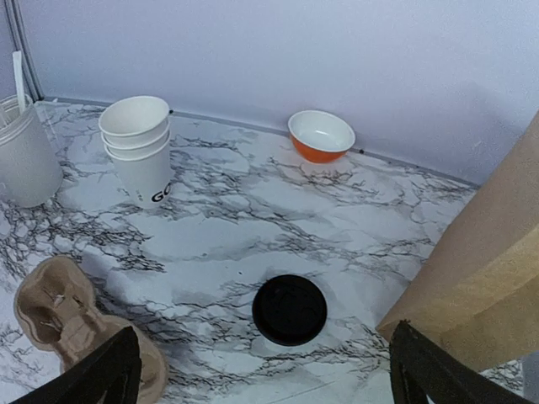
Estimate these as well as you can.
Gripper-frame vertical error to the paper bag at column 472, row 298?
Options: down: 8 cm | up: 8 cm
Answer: down: 8 cm
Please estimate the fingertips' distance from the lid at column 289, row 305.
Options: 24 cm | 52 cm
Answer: 24 cm
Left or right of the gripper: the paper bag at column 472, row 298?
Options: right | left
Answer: right
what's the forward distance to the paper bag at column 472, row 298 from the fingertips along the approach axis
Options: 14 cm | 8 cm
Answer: 8 cm
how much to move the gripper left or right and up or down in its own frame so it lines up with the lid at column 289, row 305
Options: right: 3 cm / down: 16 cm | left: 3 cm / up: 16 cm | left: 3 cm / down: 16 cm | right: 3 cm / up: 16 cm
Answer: right: 3 cm / down: 16 cm
